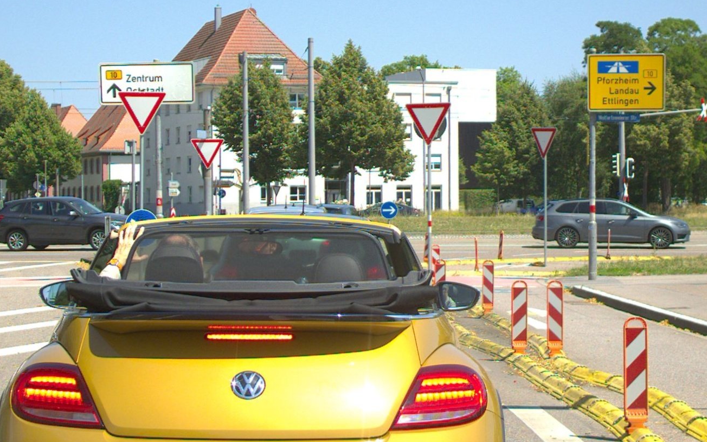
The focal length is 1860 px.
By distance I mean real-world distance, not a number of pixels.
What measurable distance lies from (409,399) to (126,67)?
30396mm

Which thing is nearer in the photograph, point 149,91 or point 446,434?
point 446,434

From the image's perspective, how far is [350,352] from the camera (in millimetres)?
6145

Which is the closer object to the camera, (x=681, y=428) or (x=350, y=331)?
(x=350, y=331)

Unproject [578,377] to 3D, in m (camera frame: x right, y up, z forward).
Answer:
(1.99, -1.37, 16.41)

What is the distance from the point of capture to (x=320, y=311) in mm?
6262

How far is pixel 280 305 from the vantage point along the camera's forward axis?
632 cm

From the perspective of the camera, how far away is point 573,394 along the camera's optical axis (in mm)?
14436

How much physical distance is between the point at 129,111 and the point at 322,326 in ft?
86.2

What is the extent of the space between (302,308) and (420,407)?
0.51 m

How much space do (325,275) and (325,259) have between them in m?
0.08

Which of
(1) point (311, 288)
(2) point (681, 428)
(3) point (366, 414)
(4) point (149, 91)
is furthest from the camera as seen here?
(4) point (149, 91)

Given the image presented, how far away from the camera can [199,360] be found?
6089 mm

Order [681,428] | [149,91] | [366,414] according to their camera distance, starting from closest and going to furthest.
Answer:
[366,414], [681,428], [149,91]

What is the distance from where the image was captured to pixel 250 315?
6.22 m

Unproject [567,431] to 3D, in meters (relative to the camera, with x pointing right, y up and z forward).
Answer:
(1.43, -1.39, 12.40)

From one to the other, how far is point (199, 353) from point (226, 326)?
0.45ft

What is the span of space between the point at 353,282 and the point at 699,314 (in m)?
17.5

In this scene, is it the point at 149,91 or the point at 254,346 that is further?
the point at 149,91

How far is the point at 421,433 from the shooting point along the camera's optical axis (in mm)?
5999

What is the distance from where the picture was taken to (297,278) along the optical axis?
7.32 m

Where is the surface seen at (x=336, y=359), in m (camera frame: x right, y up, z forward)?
(-0.05, -0.45, 6.13)

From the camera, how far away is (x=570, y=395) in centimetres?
1444
